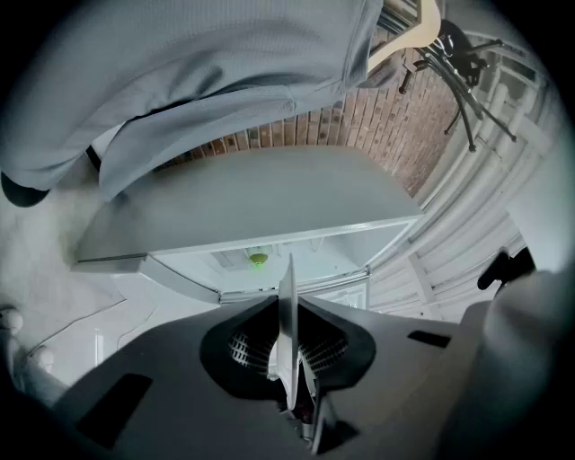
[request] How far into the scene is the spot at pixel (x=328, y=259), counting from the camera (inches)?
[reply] 29.2
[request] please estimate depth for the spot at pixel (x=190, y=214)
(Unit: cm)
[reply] 32.4
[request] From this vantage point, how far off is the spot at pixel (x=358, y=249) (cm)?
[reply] 69.8
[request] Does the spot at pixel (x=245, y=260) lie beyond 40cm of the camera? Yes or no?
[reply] Yes.
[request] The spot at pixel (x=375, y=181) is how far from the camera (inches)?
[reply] 16.7
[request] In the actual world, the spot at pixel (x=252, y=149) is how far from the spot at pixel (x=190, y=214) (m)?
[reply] 0.422
